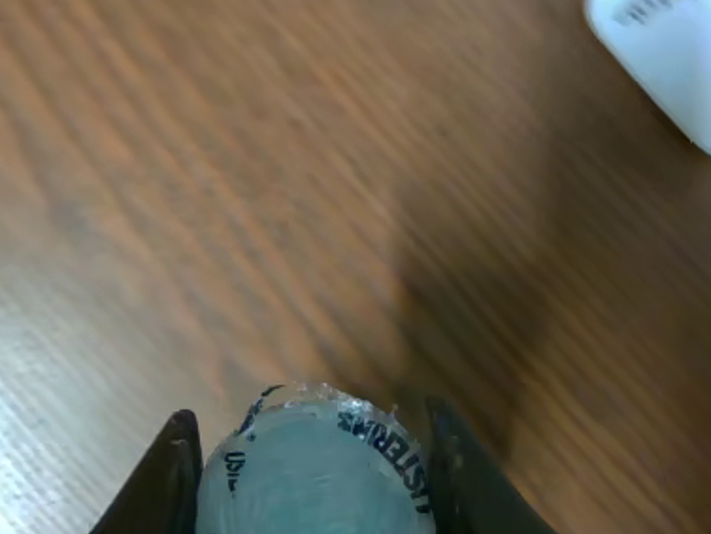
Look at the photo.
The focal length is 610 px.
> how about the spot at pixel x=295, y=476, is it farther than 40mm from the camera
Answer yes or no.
Yes
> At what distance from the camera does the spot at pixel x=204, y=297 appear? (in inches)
Roughly 8.3in
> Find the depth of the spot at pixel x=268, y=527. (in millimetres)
Roughly 77mm
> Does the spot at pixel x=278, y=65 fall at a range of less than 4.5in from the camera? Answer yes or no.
No
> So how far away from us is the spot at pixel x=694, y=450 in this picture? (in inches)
Roughly 9.5in
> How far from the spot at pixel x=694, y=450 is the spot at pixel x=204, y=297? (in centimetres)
Roughly 18.9cm
